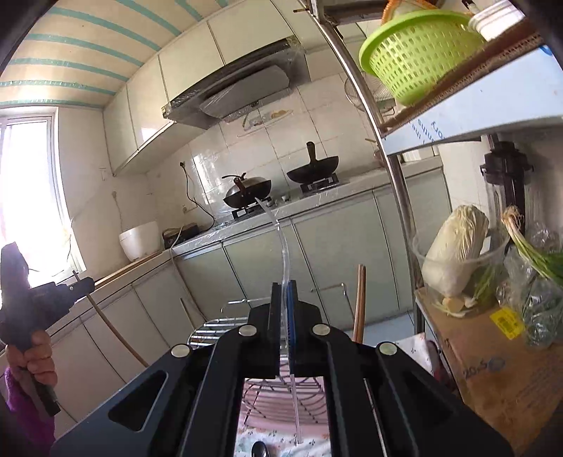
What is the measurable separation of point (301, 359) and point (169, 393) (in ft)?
0.15

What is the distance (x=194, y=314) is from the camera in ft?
4.04

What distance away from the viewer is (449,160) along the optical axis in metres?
0.69

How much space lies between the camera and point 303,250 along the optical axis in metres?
1.03

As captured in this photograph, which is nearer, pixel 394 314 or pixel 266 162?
pixel 394 314

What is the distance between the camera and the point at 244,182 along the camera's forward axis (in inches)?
47.59

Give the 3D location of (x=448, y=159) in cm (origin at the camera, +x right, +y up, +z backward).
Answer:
(72.3, 31.3, -69.8)

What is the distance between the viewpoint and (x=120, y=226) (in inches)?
55.75

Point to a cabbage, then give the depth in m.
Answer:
(454,250), 0.318 m

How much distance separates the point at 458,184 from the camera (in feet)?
2.24

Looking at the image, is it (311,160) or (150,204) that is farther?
(150,204)

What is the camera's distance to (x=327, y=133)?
1.38 metres

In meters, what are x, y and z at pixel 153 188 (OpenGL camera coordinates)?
(-1.243, 0.424, -1.818)

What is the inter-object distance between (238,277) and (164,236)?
28.04 inches

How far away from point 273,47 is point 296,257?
111.0 cm

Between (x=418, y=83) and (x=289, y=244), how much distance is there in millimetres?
911

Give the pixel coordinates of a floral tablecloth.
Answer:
(267, 443)

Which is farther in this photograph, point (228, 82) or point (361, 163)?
point (361, 163)

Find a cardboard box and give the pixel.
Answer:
(493, 362)

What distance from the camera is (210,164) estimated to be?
1627 millimetres
